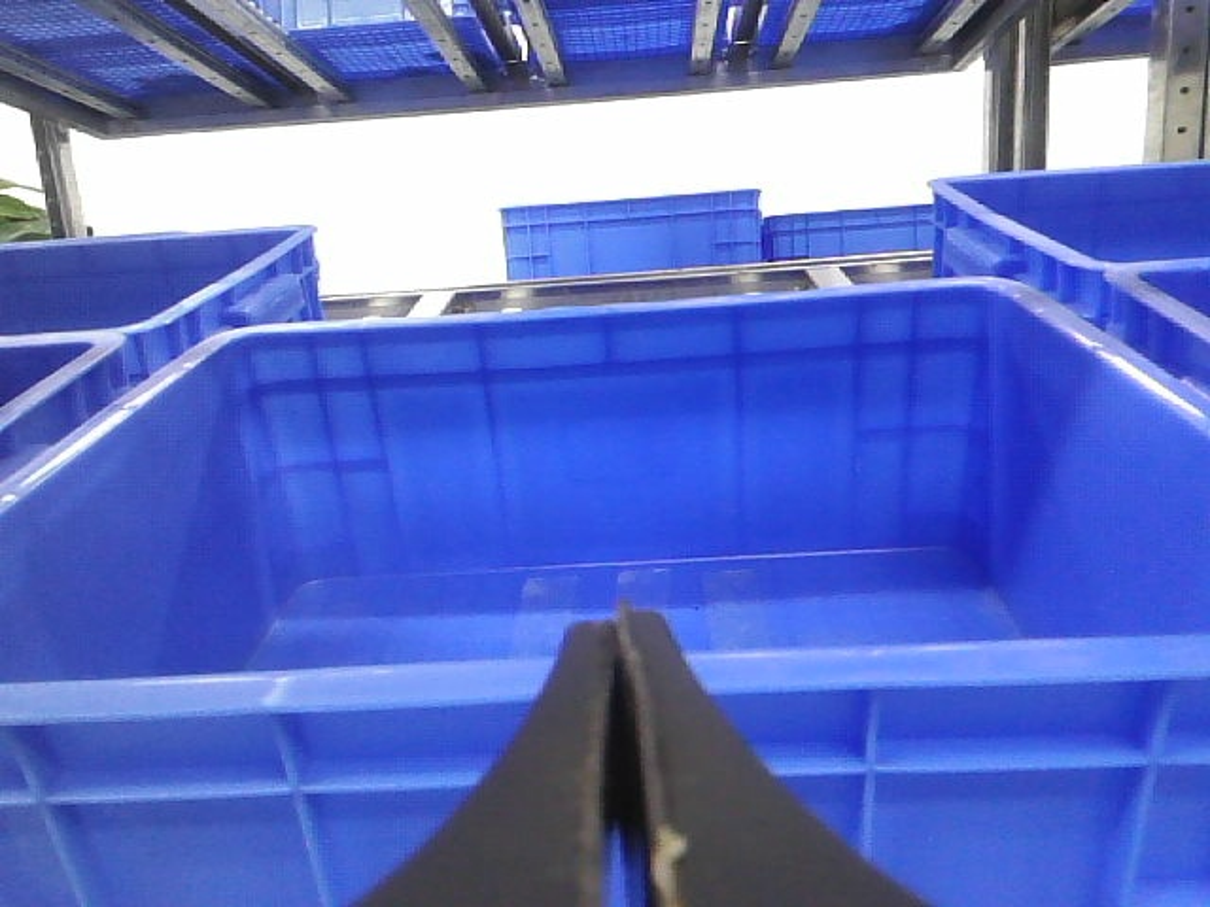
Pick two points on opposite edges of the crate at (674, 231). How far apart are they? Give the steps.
Physical span ~ 41.8 cm
Opposite edges: (505, 244), (758, 226)
Span in pixels = sqrt((758 - 505)**2 + (244 - 226)**2) = 254 px
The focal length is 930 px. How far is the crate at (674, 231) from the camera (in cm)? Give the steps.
Depth = focal length * physical span / span in pixels = 930 * 41.8 / 254 = 153.0 cm
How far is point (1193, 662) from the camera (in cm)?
19.8
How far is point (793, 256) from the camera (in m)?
1.88
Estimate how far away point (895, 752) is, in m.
0.22
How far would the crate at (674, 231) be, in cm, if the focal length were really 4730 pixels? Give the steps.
Depth = focal length * physical span / span in pixels = 4730 * 41.8 / 254 = 778.4 cm
